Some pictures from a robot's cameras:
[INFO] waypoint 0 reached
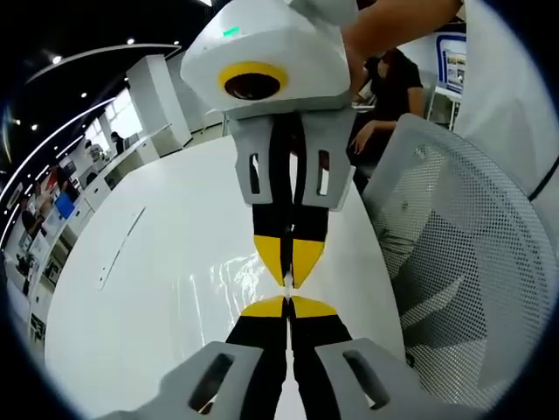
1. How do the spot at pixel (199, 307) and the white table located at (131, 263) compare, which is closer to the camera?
the spot at pixel (199, 307)
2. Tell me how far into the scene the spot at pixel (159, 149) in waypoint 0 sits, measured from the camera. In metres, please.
3.25 meters
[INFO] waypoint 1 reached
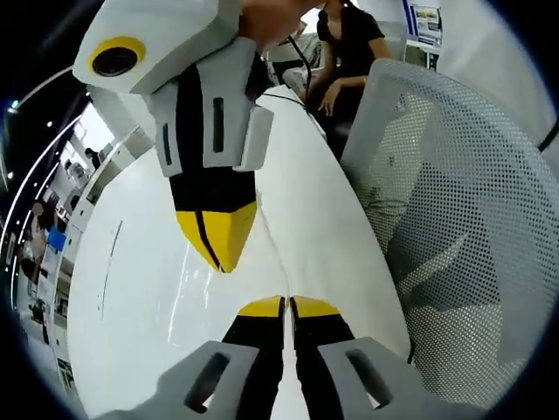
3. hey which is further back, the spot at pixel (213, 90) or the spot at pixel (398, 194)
the spot at pixel (398, 194)
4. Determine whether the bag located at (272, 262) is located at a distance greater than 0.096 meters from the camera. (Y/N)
Y
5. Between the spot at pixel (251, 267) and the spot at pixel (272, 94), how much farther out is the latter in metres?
0.31 meters
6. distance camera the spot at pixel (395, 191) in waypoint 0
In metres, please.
0.25 meters
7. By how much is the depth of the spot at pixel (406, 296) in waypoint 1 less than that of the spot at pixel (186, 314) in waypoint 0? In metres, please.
0.05 meters
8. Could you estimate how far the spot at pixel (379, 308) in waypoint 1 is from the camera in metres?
0.14 meters
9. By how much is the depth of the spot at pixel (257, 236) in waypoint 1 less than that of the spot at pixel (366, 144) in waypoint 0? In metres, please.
0.51 meters
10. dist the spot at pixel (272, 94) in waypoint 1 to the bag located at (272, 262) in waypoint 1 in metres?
0.54 meters
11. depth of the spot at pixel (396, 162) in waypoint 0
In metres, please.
0.24 meters
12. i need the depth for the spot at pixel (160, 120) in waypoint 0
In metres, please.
3.21 meters
